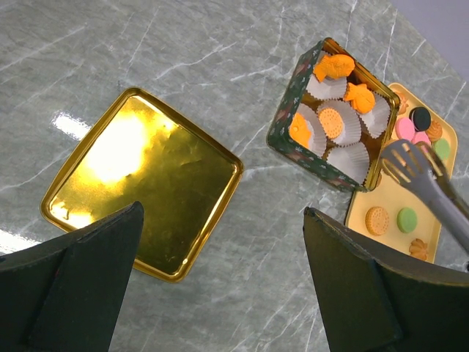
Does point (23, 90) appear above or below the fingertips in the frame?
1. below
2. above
2.
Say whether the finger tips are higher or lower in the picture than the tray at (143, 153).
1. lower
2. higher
1.
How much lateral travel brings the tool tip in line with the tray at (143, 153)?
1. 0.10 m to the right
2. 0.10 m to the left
2.
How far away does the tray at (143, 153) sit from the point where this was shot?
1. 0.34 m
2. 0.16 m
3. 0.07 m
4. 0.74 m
1.
